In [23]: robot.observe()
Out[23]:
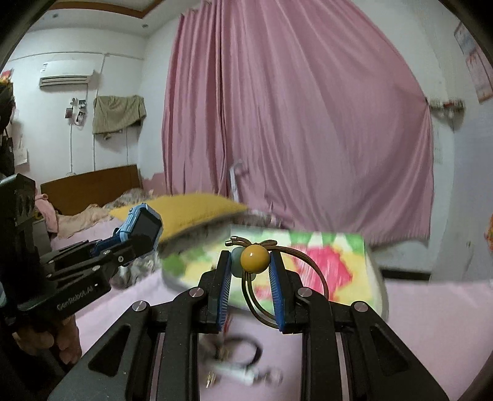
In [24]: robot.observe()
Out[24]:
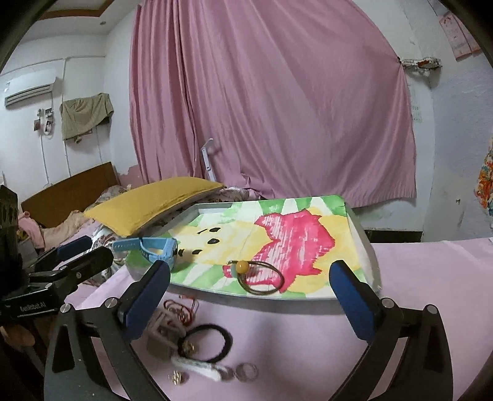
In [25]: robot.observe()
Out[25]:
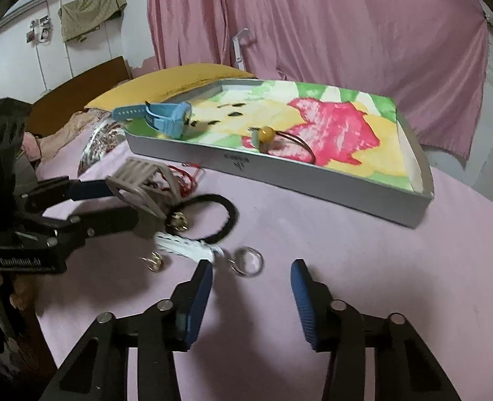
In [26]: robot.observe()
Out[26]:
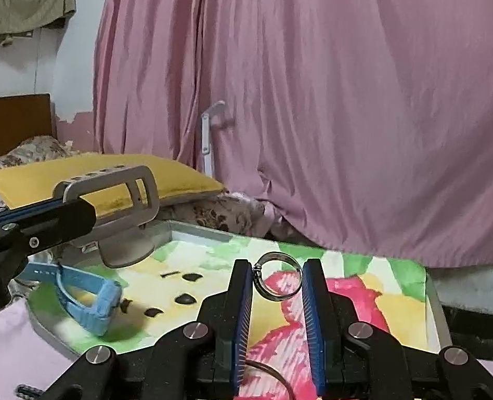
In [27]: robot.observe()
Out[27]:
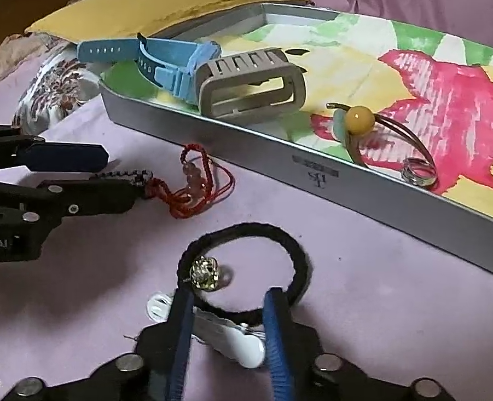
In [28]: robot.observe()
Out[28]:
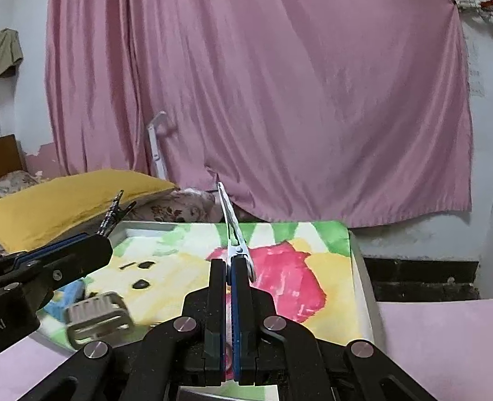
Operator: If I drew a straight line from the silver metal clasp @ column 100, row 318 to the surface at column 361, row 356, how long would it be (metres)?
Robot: Approximately 0.199 m
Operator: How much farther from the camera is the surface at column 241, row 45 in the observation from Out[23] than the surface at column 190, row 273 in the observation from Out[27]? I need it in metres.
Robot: 1.050 m
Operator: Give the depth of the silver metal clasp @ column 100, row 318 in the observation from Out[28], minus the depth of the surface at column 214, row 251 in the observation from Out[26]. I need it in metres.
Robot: -0.217 m
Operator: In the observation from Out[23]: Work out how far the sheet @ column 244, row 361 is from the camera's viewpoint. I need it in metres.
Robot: Approximately 0.159 m
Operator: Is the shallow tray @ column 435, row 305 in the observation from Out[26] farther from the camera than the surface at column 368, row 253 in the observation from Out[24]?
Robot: Yes
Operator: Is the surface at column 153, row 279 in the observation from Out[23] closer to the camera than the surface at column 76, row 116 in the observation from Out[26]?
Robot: Yes
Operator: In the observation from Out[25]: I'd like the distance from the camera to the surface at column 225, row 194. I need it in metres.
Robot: Approximately 0.180 m
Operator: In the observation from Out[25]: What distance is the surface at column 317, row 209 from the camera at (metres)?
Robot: Approximately 0.161 m
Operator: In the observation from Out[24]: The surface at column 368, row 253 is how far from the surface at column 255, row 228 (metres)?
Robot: Approximately 0.214 m
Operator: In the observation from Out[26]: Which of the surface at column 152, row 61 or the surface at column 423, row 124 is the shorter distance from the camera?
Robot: The surface at column 423, row 124
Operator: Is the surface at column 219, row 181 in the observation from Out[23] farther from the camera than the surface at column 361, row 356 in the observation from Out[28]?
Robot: Yes
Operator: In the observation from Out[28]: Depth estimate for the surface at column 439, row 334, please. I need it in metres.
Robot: Approximately 0.201 m
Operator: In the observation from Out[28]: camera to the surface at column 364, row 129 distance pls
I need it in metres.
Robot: Approximately 1.092 m
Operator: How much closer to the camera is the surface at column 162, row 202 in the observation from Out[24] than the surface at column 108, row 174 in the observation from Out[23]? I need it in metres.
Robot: 1.261 m
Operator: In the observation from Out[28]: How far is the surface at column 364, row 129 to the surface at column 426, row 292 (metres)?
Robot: Approximately 0.905 m
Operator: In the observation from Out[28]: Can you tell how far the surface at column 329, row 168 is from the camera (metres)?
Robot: Approximately 1.214 m
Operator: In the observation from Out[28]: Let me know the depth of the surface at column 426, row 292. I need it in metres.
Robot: Approximately 1.224 m
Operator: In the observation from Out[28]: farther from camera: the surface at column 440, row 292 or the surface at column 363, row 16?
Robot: The surface at column 440, row 292
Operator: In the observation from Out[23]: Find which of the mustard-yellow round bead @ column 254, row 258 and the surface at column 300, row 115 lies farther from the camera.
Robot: The surface at column 300, row 115
